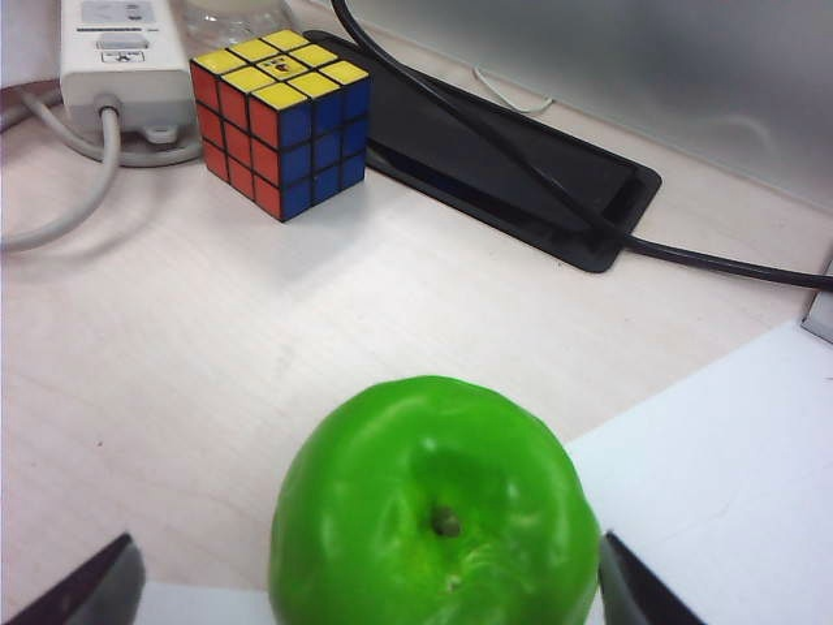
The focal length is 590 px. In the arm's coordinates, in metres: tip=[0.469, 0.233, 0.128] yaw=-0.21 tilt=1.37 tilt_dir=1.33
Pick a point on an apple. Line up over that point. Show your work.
Apple: at (437, 521)
Spot straight below the gripper: (359, 601)
Gap right in the image ≈ 0.015 m
Gap up in the image ≈ 0.016 m
Image right, in the arm's axes = (cos(yaw), sin(yaw)) = (cos(-0.21), sin(-0.21)) = (0.978, -0.208)
Image up, in the arm's axes = (-sin(yaw), cos(yaw)) = (0.208, 0.978)
Move = gap right × image right + gap up × image up = 0.015 × (0.978, -0.208) + 0.016 × (0.208, 0.978) = (0.018, 0.013) m
Target = tip + move = (0.469, 0.233) + (0.018, 0.013) = (0.487, 0.246) m
Distance to move = √(0.018² + 0.013²) = 0.022 m
Lined up before the move (within 0.02 m)? 0.022 ≥ 0.02, so no
